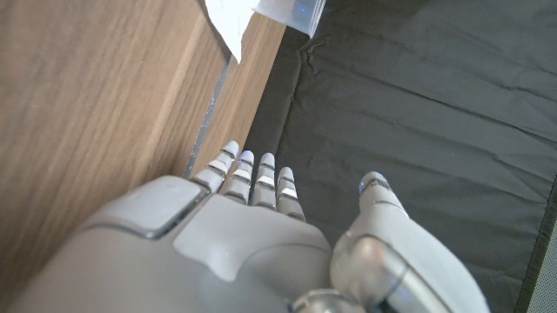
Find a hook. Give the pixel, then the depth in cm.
I can't tell, because I don't see any hook.
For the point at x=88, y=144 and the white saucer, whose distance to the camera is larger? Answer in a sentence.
I can't find the white saucer in this picture.
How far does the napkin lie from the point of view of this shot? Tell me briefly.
Estimated at 20.3 cm.
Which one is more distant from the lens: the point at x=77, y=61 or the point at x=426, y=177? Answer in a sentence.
The point at x=426, y=177 is the more distant one.
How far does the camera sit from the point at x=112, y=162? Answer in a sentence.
It's 13.1 cm away.
